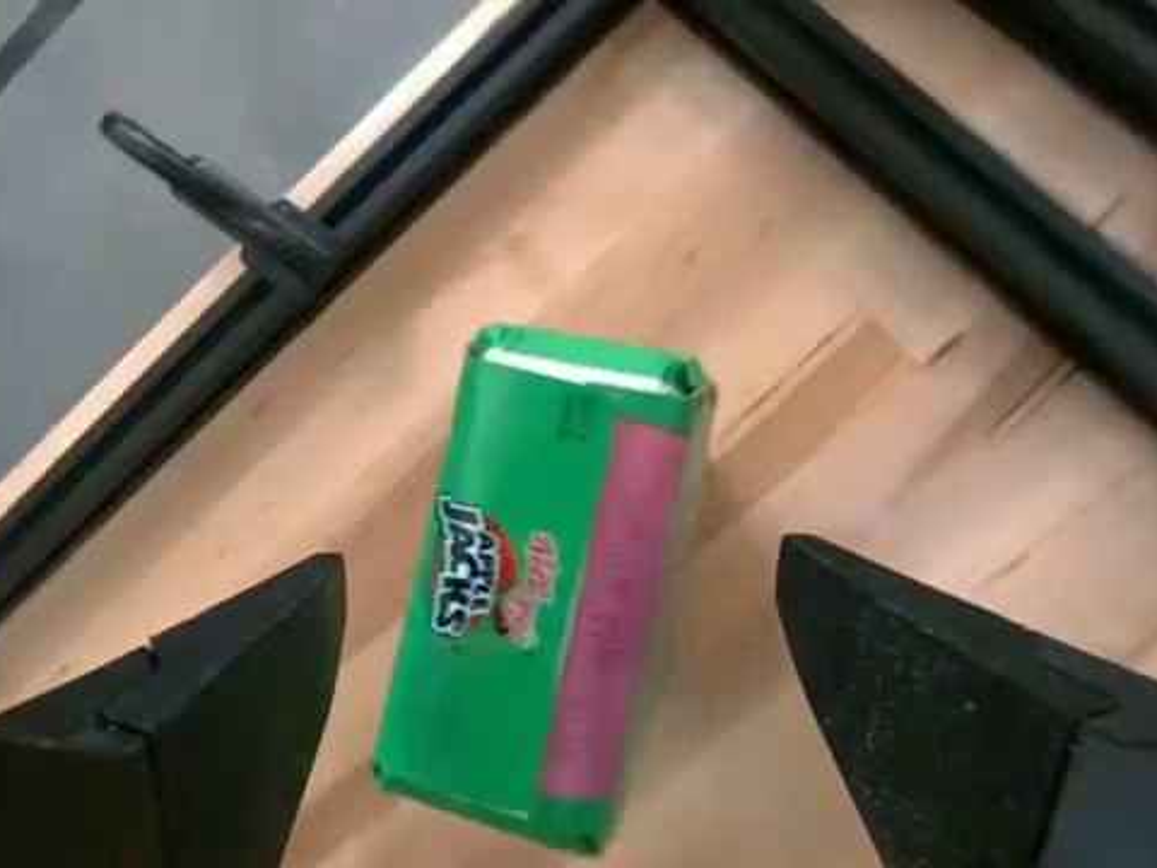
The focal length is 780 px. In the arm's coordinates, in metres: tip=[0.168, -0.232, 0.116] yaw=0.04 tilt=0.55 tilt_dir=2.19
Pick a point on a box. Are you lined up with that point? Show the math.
Box: at (558, 591)
Where the gripper would land: (588, 558)
Gap right in the picture ≈ -0.005 m
Gap up in the picture ≈ -0.005 m
Picture right, in the arm's axes = (cos(yaw), sin(yaw)) = (cos(0.04), sin(0.04)) = (0.999, 0.040)
Picture up, in the arm's axes = (-sin(yaw), cos(yaw)) = (-0.040, 0.999)
Move = gap right × picture right + gap up × picture up = -0.005 × (0.999, 0.040) + (-0.005) × (-0.040, 0.999) = (-0.005, -0.005) m
Target = tip + move = (0.168, -0.232) + (-0.005, -0.005) = (0.163, -0.237) m
Distance to move = √((-0.005)² + (-0.005)²) = 0.007 m
Lined up (within 0.02 m)? 0.007 < 0.02, so yes
